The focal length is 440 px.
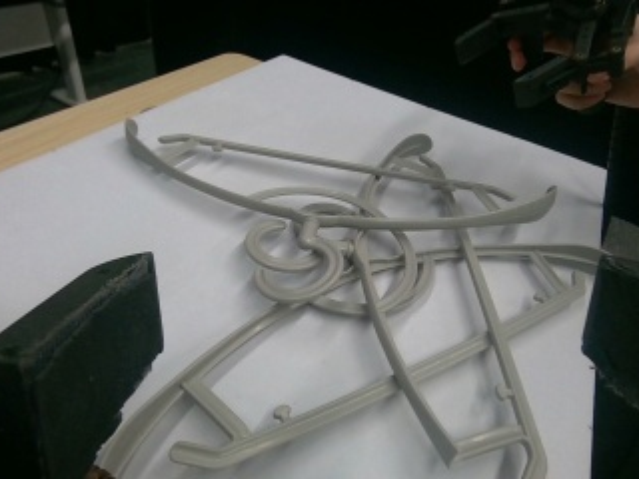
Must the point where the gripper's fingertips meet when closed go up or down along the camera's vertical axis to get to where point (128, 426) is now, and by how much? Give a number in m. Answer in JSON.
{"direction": "down", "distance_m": 0.091}

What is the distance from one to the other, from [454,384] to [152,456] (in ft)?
0.62

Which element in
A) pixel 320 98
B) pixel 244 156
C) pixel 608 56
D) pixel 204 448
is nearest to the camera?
pixel 204 448

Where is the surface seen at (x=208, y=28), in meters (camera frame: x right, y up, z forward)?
(-0.325, 0.620, 1.280)

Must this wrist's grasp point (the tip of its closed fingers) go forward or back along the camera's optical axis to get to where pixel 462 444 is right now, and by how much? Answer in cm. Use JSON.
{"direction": "forward", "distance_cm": 12.7}

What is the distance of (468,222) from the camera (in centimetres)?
38.1

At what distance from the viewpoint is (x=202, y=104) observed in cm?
53.6

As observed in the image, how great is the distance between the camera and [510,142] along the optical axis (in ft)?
1.87

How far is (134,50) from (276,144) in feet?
7.11

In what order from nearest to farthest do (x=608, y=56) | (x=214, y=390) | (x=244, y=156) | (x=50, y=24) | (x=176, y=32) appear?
(x=214, y=390)
(x=608, y=56)
(x=244, y=156)
(x=176, y=32)
(x=50, y=24)

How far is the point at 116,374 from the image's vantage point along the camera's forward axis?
0.246ft

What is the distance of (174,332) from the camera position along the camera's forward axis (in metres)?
0.29

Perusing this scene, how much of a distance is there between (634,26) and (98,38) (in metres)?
2.39

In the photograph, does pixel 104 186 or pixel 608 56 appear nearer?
pixel 608 56

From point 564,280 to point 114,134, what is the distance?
46.7cm

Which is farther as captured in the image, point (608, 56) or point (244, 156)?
point (244, 156)

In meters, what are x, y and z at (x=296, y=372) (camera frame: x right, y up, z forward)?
(-0.015, -0.086, 0.280)

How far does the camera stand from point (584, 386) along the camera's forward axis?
0.976 feet

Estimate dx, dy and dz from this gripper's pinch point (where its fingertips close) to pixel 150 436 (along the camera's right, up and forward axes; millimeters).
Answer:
(-106, -101, 128)

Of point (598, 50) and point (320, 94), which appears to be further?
point (320, 94)

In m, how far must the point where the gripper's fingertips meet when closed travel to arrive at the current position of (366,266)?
0.23

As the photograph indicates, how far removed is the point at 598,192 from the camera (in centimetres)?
50.1

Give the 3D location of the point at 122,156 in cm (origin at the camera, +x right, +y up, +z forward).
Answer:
(-19.5, 8.2, 43.5)

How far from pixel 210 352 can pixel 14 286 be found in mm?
150

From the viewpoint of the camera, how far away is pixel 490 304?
13.07 inches

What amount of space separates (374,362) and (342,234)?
13.1 cm

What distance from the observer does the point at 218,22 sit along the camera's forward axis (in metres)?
1.24
